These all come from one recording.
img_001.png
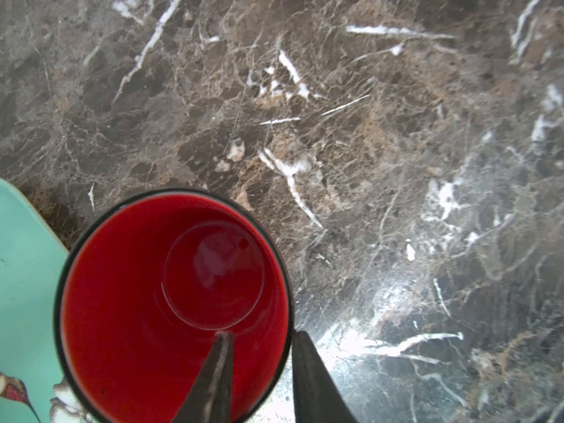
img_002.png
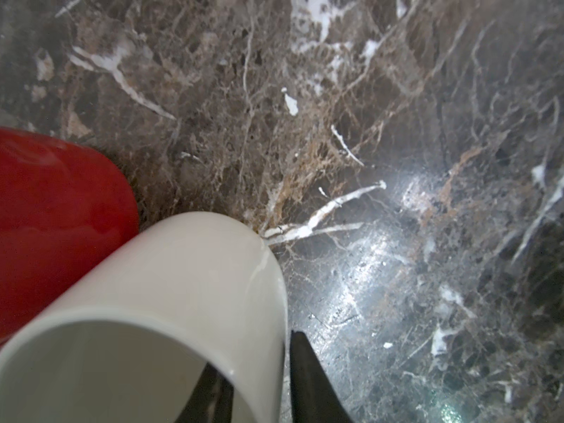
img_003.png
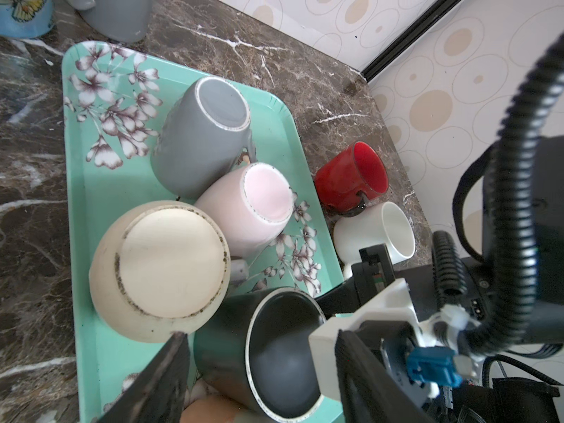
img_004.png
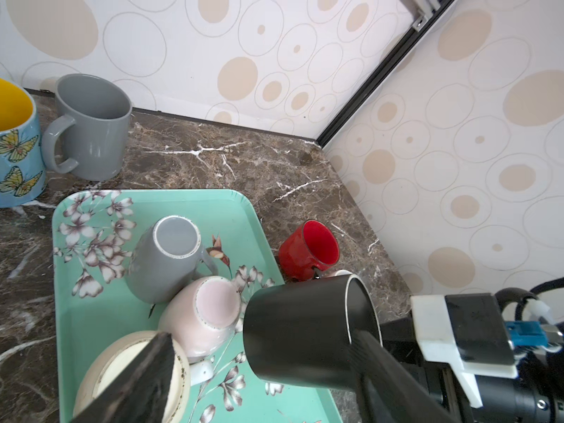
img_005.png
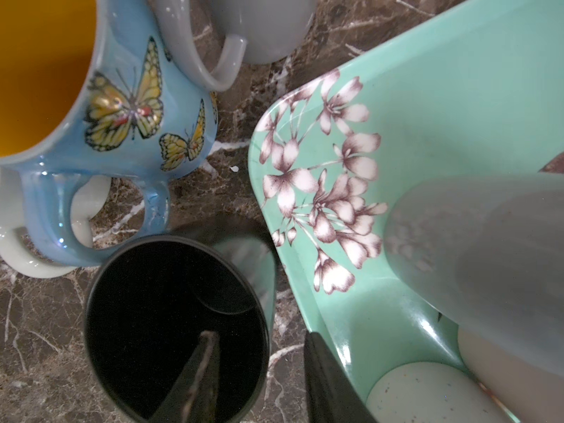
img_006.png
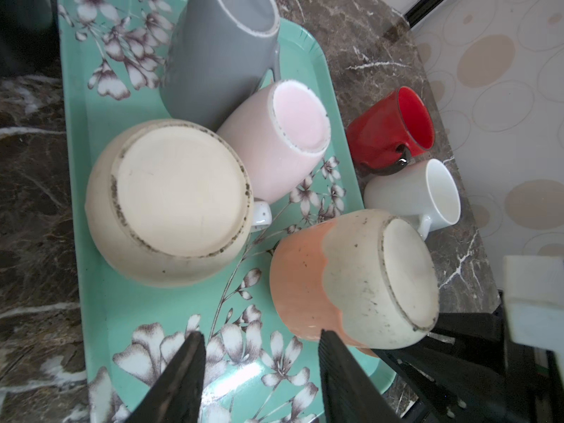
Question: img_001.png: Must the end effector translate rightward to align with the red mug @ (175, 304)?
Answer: No

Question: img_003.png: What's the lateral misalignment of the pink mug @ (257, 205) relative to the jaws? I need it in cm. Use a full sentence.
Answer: Lining my fingers up with the pink mug @ (257, 205) takes a sideways move of 0.4 centimetres left.

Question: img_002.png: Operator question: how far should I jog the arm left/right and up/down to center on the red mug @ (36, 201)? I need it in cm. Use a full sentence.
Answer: Aiming the tool tip at the red mug @ (36, 201) without moving forward requires 7.9 centimetres left and 5.4 centimetres up.

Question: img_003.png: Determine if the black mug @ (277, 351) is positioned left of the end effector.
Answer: No

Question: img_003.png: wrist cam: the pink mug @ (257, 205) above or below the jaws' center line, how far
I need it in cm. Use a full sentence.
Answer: In the gripper's frame, the pink mug @ (257, 205) sits relative to its pointing line, up or down, at 0.8 centimetres up.

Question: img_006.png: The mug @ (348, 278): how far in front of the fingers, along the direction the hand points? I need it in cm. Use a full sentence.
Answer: For the fingertips to be even with the mug @ (348, 278), the arm must advance 4.9 centimetres.

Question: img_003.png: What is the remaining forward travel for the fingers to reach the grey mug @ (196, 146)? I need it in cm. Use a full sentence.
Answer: For the fingertips to be even with the grey mug @ (196, 146), the arm must advance 14.4 centimetres.

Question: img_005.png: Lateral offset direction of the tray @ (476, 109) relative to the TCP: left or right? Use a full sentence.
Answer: Measured against the claw, the tray @ (476, 109) lies right.

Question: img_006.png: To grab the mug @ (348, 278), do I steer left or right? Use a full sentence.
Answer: Compared with the jaws, the mug @ (348, 278) is off to the right.

